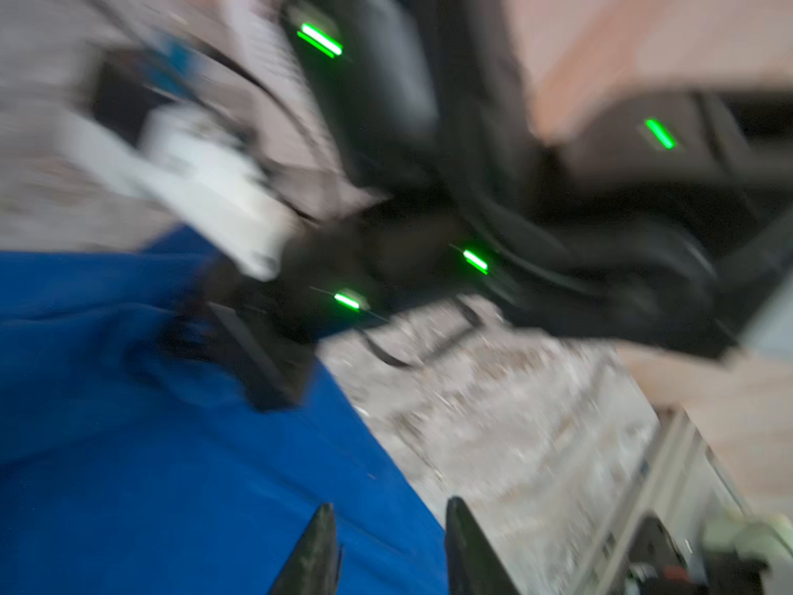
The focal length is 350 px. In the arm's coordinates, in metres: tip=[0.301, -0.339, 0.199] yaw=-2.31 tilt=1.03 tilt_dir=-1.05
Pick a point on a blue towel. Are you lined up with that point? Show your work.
Blue towel: pixel (108, 493)
Going straight down, the gripper lands at: (268, 521)
Gap right in the image: about -0.096 m
Gap up in the image: about 0.016 m
Image right, in the arm's axes = (cos(yaw), sin(yaw)) = (cos(-2.31), sin(-2.31)) = (-0.674, -0.739)
Image up, in the arm's axes = (-sin(yaw), cos(yaw)) = (0.739, -0.674)
Move = gap right * image right + gap up * image up = -0.096 * (-0.674, -0.739) + 0.016 * (0.739, -0.674) = (0.077, 0.060) m
Goal = tip + move = (0.301, -0.339) + (0.077, 0.060) = (0.378, -0.279) m
Distance to move = sqrt(0.077^2 + 0.060^2) = 0.098 m
Lined up (within 0.02 m)? 0.098 >= 0.02, so no
